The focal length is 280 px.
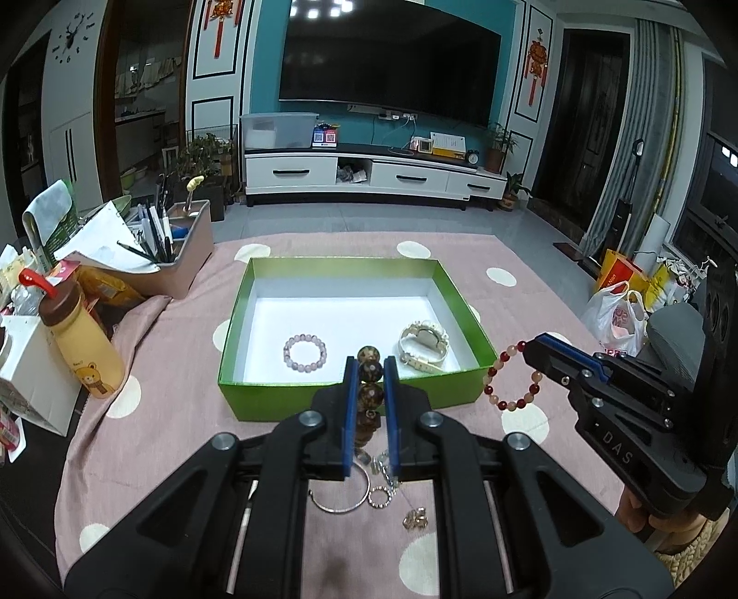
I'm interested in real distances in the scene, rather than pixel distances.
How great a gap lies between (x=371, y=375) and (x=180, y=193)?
1795 mm

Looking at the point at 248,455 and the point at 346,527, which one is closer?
the point at 248,455

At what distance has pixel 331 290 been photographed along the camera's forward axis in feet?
1.36

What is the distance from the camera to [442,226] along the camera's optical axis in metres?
1.83

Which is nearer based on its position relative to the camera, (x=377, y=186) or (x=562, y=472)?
(x=562, y=472)

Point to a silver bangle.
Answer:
[342, 505]

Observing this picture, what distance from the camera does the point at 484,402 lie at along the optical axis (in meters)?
0.31

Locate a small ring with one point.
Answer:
(379, 498)

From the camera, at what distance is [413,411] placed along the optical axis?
8.0 centimetres

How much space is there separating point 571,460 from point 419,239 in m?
0.53

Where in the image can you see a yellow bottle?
[86,350]

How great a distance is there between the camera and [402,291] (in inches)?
17.35

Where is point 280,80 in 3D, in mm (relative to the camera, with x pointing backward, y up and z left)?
(-1448, 1422, 595)

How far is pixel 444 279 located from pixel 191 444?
1.250 feet

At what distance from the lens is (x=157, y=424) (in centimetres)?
22.0

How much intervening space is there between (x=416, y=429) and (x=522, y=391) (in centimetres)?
33.1

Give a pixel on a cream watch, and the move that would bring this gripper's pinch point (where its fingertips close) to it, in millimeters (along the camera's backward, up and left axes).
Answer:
[425,346], offset (-239, -37, -75)

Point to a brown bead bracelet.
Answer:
[370,371]

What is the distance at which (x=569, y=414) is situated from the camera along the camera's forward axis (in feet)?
0.96

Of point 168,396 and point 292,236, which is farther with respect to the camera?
point 292,236

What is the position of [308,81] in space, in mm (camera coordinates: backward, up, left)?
(-1500, 1424, 408)

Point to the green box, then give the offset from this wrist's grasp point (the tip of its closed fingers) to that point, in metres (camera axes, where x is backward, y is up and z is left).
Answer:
(327, 397), offset (0.043, 0.000, 0.013)

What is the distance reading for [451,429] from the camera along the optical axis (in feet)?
0.23
